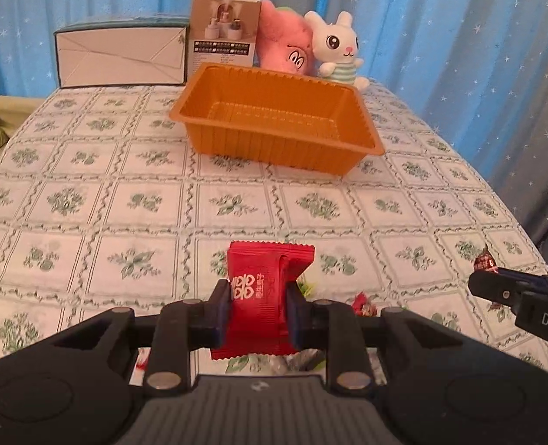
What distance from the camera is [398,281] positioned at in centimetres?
32.4

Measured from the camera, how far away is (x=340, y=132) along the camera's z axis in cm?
51.8

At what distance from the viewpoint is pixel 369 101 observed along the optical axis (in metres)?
0.684

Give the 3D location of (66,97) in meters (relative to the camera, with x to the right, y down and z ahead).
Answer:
(-0.398, -0.237, 0.495)

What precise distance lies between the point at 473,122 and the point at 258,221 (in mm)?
967

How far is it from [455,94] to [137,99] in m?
0.911

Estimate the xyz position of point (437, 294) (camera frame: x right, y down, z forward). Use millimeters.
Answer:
(180, 80, 318)

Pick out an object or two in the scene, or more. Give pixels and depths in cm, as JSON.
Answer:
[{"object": "white box", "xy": [122, 52], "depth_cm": 51.0}, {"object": "white rabbit plush", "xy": [337, 44], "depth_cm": 57.7}, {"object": "floral tablecloth", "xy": [94, 204], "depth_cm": 32.8}, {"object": "ribbed orange tray", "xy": [281, 148], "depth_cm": 40.4}, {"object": "pink plush", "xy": [285, 44], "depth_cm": 59.7}, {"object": "small carton", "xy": [224, 33], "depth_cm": 54.6}]

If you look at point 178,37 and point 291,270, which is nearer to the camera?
point 291,270

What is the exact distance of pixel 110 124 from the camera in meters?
0.443

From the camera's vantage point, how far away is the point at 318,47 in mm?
587

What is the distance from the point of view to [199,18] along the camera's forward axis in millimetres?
516

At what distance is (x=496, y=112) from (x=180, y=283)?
1162mm

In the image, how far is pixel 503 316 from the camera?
0.303m

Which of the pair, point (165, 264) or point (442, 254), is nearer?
point (165, 264)

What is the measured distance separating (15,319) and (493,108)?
4.266 feet

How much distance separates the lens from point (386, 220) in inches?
15.37

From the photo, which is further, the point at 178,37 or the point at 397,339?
the point at 178,37
